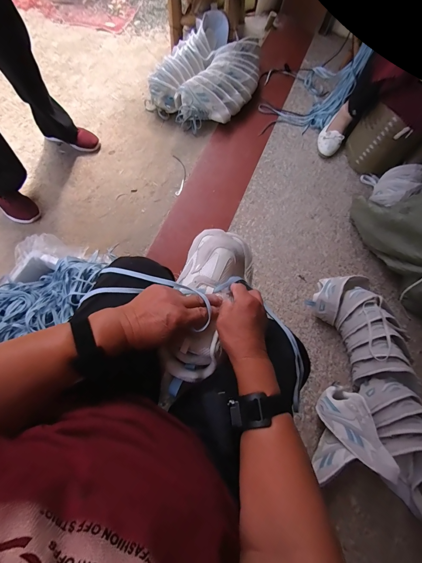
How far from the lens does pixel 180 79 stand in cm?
109.5

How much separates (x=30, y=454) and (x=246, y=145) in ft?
3.737

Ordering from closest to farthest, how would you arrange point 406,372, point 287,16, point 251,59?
point 406,372 → point 251,59 → point 287,16

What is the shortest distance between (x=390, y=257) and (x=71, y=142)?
4.114 ft

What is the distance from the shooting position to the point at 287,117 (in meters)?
1.154

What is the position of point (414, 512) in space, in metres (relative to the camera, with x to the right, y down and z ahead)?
(0.526, 0.597, 0.708)

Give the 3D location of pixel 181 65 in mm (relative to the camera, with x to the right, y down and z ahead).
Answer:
(-118, -852, 1080)

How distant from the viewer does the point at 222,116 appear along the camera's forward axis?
3.458 ft

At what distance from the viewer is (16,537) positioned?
170mm

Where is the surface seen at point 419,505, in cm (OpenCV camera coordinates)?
(51.9, 55.8, 68.2)

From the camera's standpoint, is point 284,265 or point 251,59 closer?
point 284,265

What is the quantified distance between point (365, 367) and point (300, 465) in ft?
1.955

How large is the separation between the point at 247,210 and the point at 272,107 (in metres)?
0.516

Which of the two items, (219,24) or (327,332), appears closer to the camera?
(327,332)

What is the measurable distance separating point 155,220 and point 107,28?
1144 millimetres

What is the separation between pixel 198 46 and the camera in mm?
1084

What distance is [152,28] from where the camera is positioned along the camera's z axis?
137.8 centimetres

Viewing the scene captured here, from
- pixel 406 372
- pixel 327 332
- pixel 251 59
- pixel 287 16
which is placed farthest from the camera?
pixel 287 16

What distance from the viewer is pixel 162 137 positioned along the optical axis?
1.112 metres

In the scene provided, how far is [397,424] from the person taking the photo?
71.1 cm

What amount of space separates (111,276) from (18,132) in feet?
3.646

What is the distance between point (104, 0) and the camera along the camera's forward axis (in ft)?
4.633
